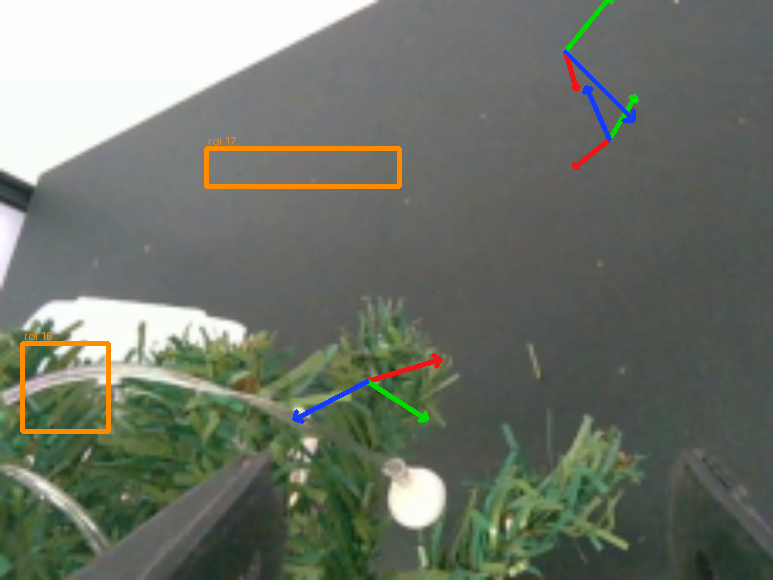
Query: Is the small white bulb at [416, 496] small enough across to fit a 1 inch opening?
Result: Yep.
